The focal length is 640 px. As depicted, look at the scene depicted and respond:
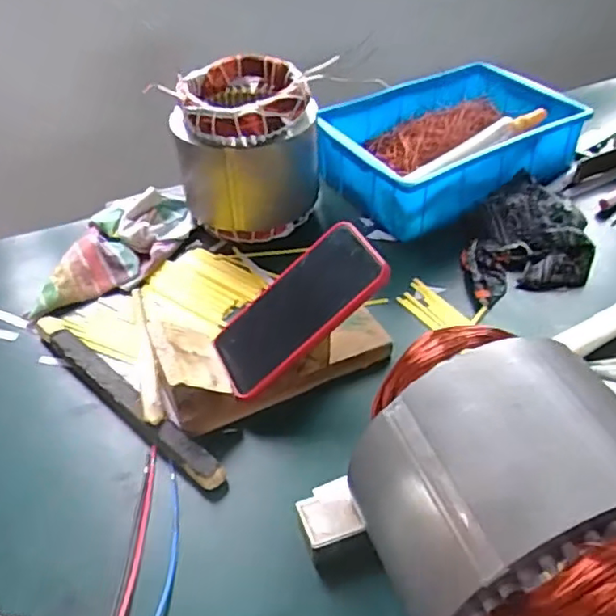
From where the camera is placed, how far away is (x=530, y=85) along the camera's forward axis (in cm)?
88.4

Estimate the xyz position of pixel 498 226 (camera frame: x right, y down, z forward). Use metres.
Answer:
(0.211, -0.090, 0.714)

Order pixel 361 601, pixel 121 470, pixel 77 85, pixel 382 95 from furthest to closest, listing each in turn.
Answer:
pixel 77 85
pixel 382 95
pixel 121 470
pixel 361 601

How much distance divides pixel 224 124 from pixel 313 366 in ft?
0.84

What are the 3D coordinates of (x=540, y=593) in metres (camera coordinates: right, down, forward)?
(0.094, 0.116, 0.262)

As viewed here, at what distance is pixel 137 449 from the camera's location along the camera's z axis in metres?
0.54

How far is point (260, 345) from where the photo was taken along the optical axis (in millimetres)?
578

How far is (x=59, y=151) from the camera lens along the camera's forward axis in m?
1.06

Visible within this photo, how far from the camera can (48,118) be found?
3.432ft

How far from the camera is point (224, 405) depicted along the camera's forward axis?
0.54m

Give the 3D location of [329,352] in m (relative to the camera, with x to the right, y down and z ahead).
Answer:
(0.019, 0.040, 0.576)

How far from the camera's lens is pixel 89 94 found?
1010mm

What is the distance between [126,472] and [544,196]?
527 mm

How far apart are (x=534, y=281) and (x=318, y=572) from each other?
15.03 inches

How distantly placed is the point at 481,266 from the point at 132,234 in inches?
14.96

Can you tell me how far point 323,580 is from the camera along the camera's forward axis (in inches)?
17.74

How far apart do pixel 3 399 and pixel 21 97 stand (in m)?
0.64

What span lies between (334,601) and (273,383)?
185 millimetres

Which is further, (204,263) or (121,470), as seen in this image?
(204,263)

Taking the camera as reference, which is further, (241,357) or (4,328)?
(4,328)

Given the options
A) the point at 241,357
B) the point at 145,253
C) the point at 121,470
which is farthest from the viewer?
the point at 145,253

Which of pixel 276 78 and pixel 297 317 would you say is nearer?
pixel 297 317

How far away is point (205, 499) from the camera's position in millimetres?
506
